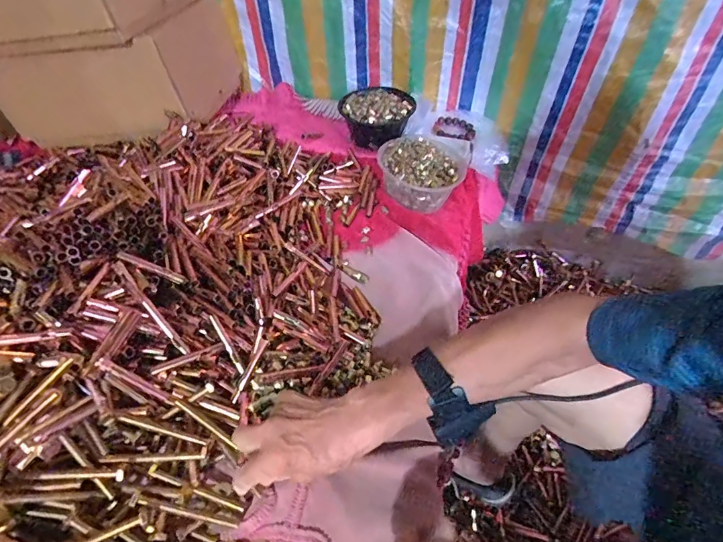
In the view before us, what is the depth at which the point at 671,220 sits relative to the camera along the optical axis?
103.5cm

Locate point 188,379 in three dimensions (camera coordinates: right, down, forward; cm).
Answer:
(-20.7, 13.0, 50.3)

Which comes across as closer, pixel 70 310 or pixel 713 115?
pixel 70 310

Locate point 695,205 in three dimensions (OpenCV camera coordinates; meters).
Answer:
(0.806, -0.158, 1.015)

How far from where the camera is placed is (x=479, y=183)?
3.093 feet

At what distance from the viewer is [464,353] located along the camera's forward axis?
1.291ft

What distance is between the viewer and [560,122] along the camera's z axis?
0.935 metres

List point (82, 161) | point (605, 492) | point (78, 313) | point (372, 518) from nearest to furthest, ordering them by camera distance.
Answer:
point (372, 518)
point (78, 313)
point (605, 492)
point (82, 161)

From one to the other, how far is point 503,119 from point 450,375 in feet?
2.513

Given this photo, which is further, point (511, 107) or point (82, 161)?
point (511, 107)

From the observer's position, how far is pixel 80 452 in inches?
16.72

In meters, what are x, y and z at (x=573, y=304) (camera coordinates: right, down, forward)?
(0.195, 0.031, 0.387)

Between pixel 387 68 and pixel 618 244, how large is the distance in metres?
0.884

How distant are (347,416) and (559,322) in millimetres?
217

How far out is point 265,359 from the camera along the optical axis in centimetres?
52.2

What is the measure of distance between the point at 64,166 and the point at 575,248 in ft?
4.423

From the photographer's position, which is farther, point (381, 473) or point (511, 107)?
point (511, 107)

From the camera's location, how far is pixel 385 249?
2.350ft

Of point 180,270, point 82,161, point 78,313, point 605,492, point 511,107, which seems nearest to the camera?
point 78,313

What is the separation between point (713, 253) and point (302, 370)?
1163 millimetres

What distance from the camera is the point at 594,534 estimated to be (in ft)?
2.425

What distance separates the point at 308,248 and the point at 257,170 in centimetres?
16.7

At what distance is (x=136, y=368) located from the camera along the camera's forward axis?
48.4cm
